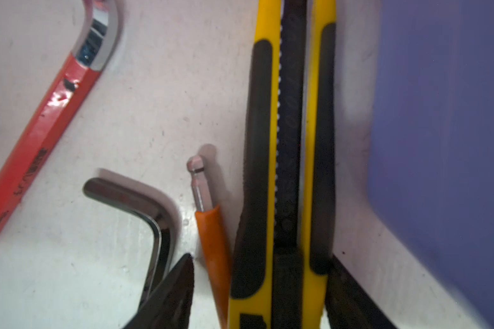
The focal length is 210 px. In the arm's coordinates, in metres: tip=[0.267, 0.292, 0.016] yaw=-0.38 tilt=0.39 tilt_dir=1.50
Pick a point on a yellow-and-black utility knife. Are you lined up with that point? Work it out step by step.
Yellow-and-black utility knife: at (281, 259)
Where the gripper would land: (251, 265)
Error right in the picture ≈ 0.012 m
Error up in the picture ≈ 0.015 m
Picture right, in the arm's axes = (cos(yaw), sin(yaw)) = (cos(-0.38), sin(-0.38)) = (0.929, -0.371)
Picture up, in the arm's axes = (-sin(yaw), cos(yaw)) = (0.371, 0.929)
Move = error right × picture right + error up × picture up = 0.012 × (0.929, -0.371) + 0.015 × (0.371, 0.929) = (0.017, 0.009) m
Goal = tip + move = (0.267, 0.292) + (0.017, 0.009) = (0.284, 0.301) m
Length of the move = √(0.017² + 0.009²) = 0.019 m
Lined up (within 0.02 m)? 0.019 < 0.02, so yes
